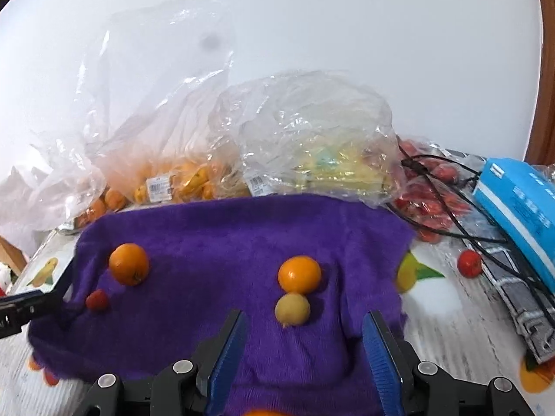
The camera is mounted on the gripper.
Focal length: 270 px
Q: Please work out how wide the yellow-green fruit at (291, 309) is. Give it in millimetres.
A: 25 mm
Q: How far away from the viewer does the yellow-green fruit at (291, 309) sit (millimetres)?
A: 187 mm
